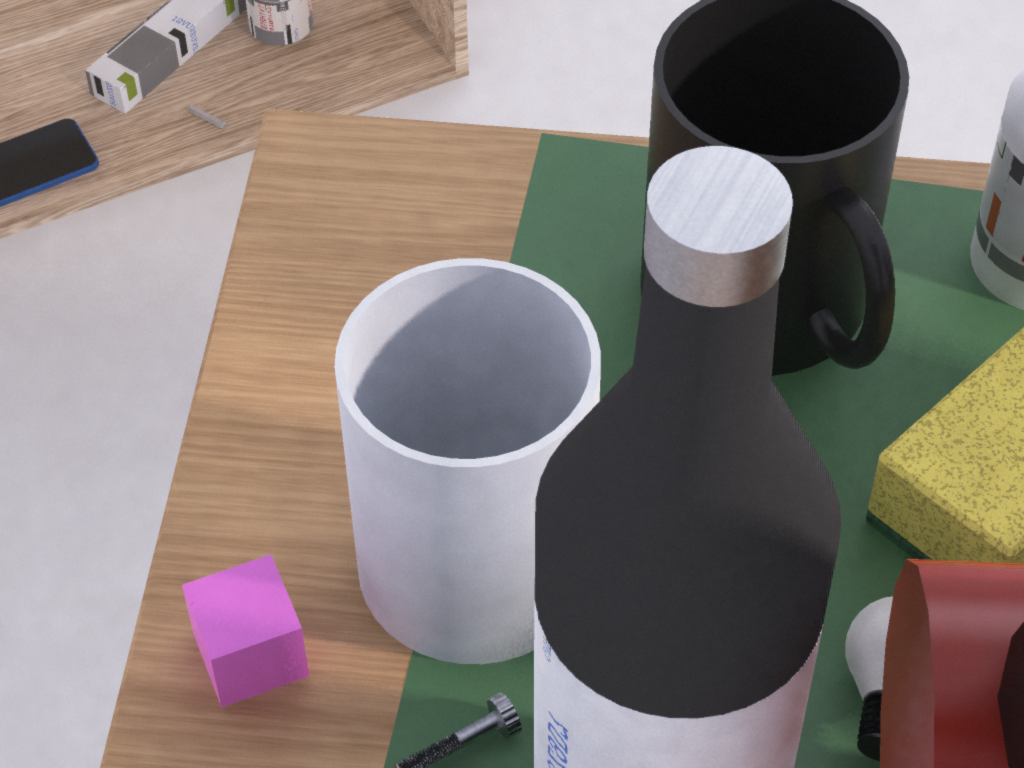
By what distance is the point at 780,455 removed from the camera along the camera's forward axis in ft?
1.66

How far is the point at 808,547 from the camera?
1.710 feet

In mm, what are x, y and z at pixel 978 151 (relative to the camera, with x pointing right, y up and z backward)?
(447, 223, -2090)

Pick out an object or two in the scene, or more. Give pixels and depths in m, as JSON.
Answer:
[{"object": "mug", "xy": [458, 397], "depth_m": 0.741}, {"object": "block", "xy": [246, 630], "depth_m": 0.702}]

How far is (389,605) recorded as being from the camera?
721 mm

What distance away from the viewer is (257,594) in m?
0.71

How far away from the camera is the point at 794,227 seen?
73.8 cm

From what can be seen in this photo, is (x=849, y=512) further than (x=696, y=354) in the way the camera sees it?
Yes

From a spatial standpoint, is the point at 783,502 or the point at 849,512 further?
the point at 849,512

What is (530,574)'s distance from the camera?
27.33 inches

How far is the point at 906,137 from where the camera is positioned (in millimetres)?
2102

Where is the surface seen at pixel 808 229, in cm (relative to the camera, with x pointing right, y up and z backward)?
(10.1, 5.2, -74.0)

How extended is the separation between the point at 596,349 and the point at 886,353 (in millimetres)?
182

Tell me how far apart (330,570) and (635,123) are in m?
1.41

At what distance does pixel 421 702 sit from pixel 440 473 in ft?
0.36

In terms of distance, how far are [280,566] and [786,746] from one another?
22.8 centimetres

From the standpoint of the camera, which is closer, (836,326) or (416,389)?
(416,389)

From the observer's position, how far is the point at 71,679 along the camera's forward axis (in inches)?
68.63
